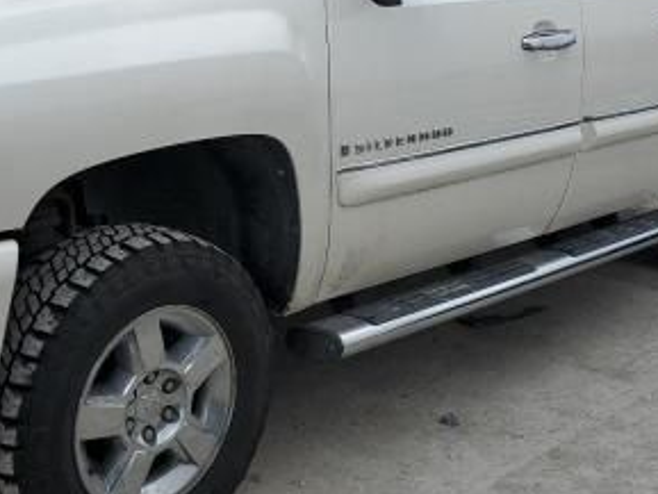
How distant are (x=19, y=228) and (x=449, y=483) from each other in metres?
1.57

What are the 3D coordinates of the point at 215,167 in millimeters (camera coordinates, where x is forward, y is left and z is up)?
(3108, 285, 200)

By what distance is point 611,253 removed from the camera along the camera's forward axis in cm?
437

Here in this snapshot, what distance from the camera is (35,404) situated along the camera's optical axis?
8.24 feet

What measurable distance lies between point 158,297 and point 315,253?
23.3 inches

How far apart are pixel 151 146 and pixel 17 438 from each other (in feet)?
2.24

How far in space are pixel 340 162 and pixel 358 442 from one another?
3.19 feet

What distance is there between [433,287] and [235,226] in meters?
0.79

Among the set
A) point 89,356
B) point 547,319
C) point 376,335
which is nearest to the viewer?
point 89,356

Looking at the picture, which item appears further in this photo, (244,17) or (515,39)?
(515,39)

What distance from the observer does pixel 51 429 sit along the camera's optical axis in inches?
100

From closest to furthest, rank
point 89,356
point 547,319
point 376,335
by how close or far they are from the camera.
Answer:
point 89,356
point 376,335
point 547,319

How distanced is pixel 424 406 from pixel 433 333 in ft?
2.48

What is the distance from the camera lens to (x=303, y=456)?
3597mm

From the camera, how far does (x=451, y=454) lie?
12.1 ft

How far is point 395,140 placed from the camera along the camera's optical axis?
3296mm

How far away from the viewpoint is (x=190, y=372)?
2.86 meters

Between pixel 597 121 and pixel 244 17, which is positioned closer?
pixel 244 17

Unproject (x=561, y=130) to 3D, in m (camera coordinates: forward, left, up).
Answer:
(3.94, -0.71, 0.36)

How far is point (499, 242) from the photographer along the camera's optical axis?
3.94 m

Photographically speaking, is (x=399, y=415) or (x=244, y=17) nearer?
(x=244, y=17)

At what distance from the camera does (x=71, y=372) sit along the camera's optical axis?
255 cm

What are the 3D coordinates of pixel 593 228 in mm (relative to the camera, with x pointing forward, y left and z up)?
(4822, -979, 70)
